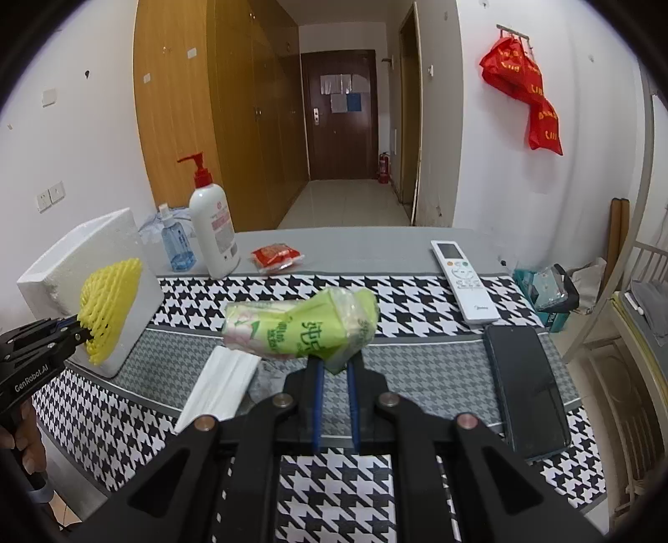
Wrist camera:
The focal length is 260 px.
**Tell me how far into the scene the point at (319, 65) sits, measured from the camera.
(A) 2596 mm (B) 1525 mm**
(A) 2596 mm

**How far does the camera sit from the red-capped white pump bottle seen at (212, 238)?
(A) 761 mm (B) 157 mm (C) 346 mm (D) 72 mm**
(C) 346 mm

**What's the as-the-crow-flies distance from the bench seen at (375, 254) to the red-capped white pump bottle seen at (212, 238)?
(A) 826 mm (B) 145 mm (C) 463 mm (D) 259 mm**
(D) 259 mm

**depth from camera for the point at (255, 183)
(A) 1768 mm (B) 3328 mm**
(A) 1768 mm

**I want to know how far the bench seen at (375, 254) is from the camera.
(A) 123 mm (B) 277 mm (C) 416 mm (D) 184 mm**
(C) 416 mm

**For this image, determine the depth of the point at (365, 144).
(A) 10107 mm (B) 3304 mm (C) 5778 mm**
(B) 3304 mm

